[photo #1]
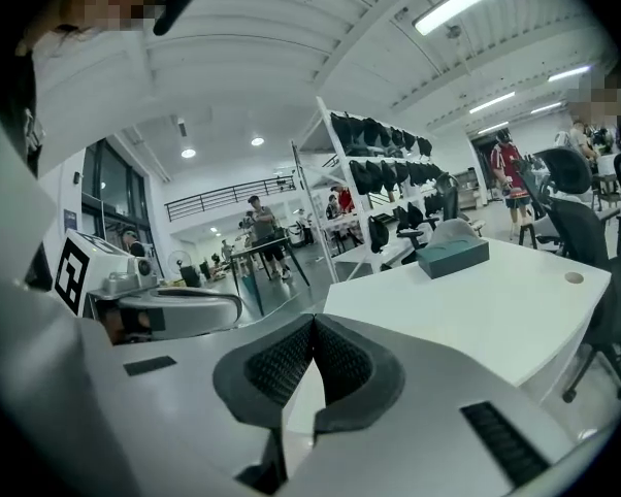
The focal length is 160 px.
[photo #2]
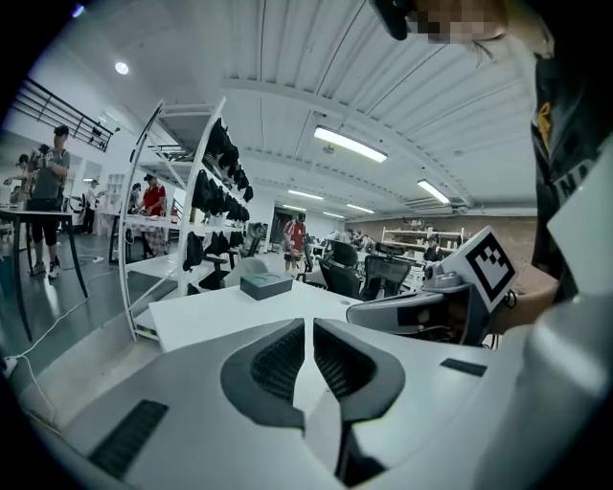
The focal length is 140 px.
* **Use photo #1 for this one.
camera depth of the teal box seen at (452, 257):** 43 cm.
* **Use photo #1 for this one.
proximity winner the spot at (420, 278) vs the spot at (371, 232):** The spot at (420, 278).
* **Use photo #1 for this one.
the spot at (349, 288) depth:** 67 cm.
